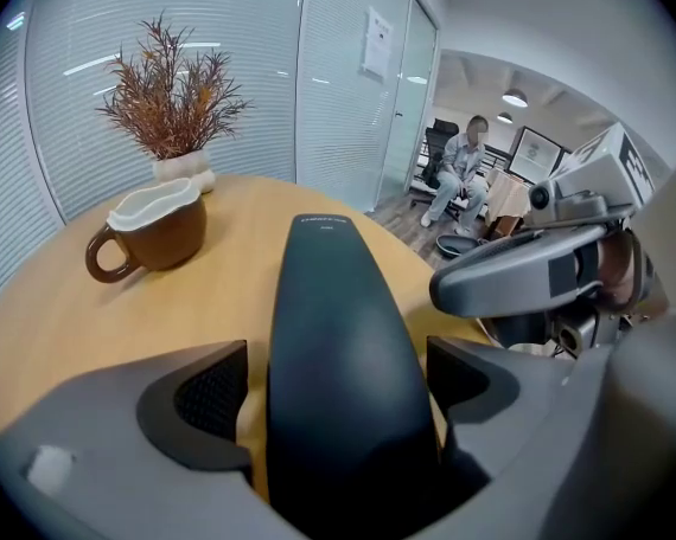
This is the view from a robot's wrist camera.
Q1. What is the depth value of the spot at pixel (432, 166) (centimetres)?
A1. 164.2 centimetres

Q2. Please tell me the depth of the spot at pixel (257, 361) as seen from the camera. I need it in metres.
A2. 0.103 metres

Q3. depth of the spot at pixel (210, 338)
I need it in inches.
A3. 4.2 inches

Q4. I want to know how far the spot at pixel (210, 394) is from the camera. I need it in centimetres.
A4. 7.0 centimetres

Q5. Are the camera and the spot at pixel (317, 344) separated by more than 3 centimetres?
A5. Yes

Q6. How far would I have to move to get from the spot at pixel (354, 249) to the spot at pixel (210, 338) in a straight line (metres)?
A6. 0.117 metres

